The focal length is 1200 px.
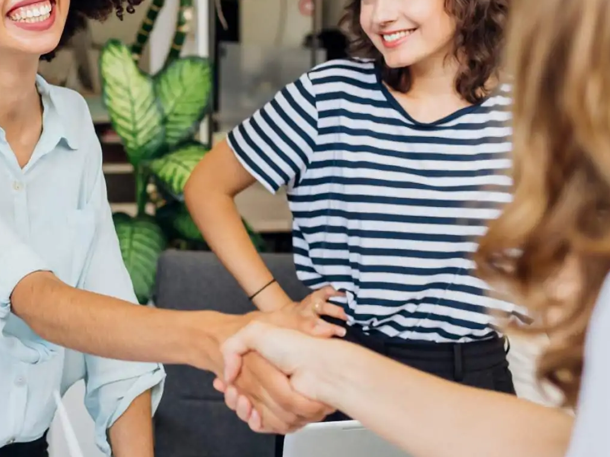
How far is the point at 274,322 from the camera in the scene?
4.99 ft

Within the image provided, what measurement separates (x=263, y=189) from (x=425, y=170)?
6.04ft

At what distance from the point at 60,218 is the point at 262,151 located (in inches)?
23.4

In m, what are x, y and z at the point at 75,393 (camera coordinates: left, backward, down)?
(0.52, -2.69, 0.38)

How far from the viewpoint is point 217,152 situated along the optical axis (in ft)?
7.97

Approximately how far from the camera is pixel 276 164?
226cm

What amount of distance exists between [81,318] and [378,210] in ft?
2.61

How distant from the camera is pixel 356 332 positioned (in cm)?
216

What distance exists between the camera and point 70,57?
15.0 ft

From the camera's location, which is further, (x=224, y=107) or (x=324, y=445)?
(x=224, y=107)

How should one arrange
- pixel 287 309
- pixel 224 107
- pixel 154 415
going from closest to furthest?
1. pixel 287 309
2. pixel 154 415
3. pixel 224 107

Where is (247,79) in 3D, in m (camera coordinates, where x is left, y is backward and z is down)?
(0.18, -3.79, -0.47)

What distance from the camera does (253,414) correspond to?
1.51 meters

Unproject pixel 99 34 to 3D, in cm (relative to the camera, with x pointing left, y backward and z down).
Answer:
(79, -462, -75)

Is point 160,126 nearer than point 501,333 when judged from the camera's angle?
No

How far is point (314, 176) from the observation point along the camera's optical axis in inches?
88.1

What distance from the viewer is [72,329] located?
1.48m

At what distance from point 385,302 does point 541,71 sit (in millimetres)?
1427

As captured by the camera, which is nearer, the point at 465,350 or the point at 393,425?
the point at 393,425

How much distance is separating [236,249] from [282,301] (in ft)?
0.50

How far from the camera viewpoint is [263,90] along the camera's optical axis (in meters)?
3.80

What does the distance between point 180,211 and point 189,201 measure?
21.3 inches

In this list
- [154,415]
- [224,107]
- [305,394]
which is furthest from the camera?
[224,107]
